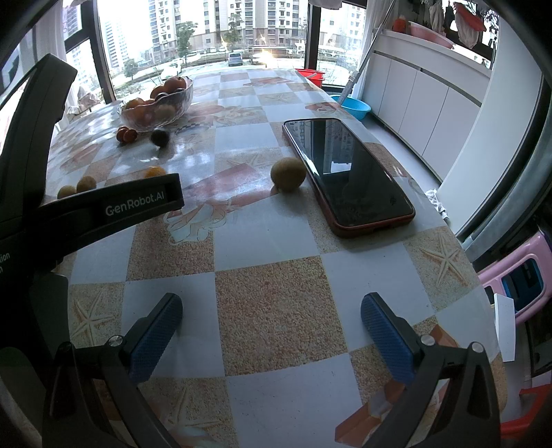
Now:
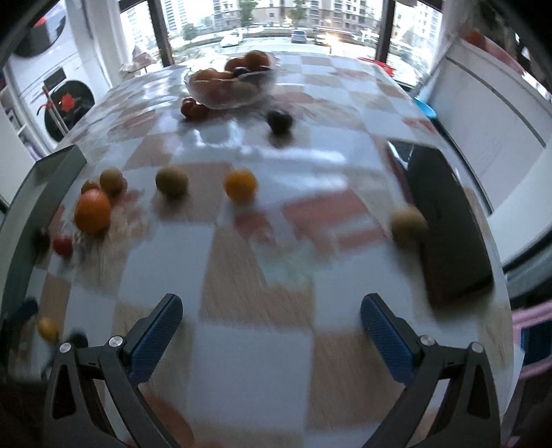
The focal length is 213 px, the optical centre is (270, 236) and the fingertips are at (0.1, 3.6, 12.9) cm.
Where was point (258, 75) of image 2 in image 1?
[172, 96]
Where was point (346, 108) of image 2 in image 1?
[253, 108]
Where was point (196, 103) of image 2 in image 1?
[127, 129]
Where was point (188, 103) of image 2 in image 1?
[122, 130]
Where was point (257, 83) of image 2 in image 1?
[174, 103]
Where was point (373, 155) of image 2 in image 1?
[271, 137]
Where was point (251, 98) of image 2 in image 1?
[171, 117]
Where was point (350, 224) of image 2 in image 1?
[245, 189]
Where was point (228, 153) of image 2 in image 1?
[153, 163]
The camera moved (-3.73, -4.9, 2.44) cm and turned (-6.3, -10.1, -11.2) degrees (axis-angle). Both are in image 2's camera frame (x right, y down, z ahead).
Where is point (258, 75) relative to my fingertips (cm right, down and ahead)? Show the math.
In image 1: (172, 96)
Lens distortion: too large to triangulate
Depth ≈ 18.4 cm
Right of the camera ≈ -1.4 cm
Down from the camera ≈ -17.7 cm
Offset = (right, down, depth) − fingertips = (-1.4, -17.7, 18.4) − (0.1, 3.6, 12.9) = (-1.5, -21.3, 5.5) cm
Would the fingertips close on that exact spot? no
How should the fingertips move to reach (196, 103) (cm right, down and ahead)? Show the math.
In image 1: (127, 129)
Lens distortion: too large to triangulate
Depth ≈ 21.5 cm
Right of the camera ≈ -9.3 cm
Down from the camera ≈ -16.6 cm
Offset = (right, down, depth) − fingertips = (-9.3, -16.6, 21.5) − (0.1, 3.6, 12.9) = (-9.4, -20.2, 8.6) cm
Would the fingertips close on that exact spot? no
